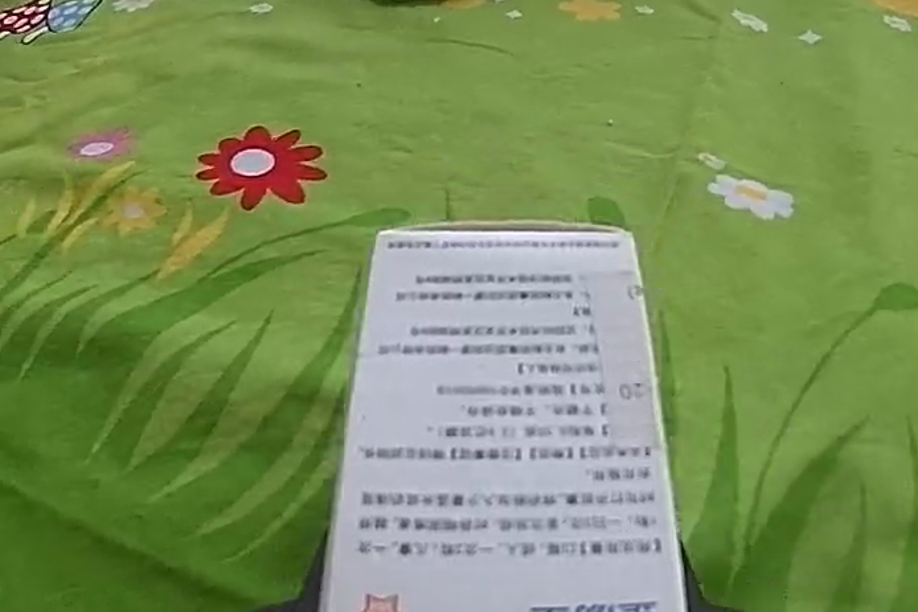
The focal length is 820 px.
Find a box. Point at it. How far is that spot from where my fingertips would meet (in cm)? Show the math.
Where the fingertips would meet: at (510, 552), depth ≈ 12.9 cm
Box: at (503, 570), depth ≈ 8.5 cm
Forward = object depth − fingertip depth = 8.5 − 12.9 = -4.4 cm
Right of the fingertips ≈ -0.1 cm
Down from the fingertips ≈ -1.0 cm
Straight-line distance = √(forward² + right² + down²) = √((-4.4)² + (-0.1)² + (-1.0)²) = 4.5 cm
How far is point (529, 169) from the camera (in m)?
0.199
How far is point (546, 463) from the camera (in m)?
0.093
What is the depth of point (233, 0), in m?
0.281
